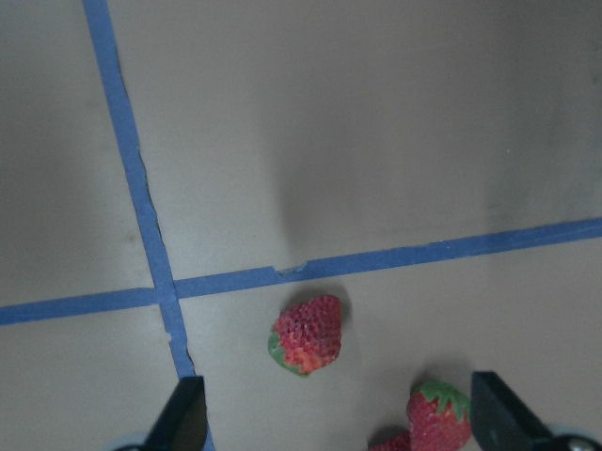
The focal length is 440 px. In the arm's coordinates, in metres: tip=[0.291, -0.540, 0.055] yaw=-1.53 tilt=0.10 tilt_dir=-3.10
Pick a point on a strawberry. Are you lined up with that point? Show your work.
Strawberry: pixel (304, 343)
Spot straight below the gripper: (330, 343)
Offset right in the picture ≈ -0.011 m
Offset up in the picture ≈ 0.002 m
Picture right, in the arm's axes = (cos(yaw), sin(yaw)) = (cos(-1.53), sin(-1.53)) = (0.041, -0.999)
Picture up, in the arm's axes = (-sin(yaw), cos(yaw)) = (0.999, 0.041)
Move = offset right × picture right + offset up × picture up = -0.011 × (0.041, -0.999) + 0.002 × (0.999, 0.041) = (0.002, 0.011) m
New position = tip + move = (0.291, -0.540) + (0.002, 0.011) = (0.293, -0.529) m
Length of the move = √(0.002² + 0.011²) = 0.011 m
Lined up (within 0.02 m)? 0.011 < 0.02, so yes
